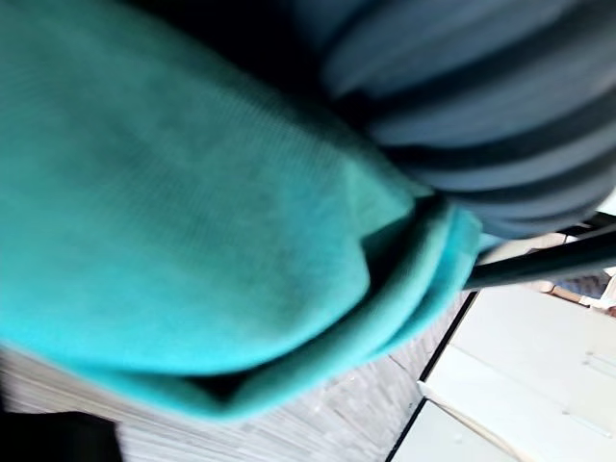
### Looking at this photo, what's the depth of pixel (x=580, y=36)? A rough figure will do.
About 0.05m

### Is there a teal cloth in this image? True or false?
True

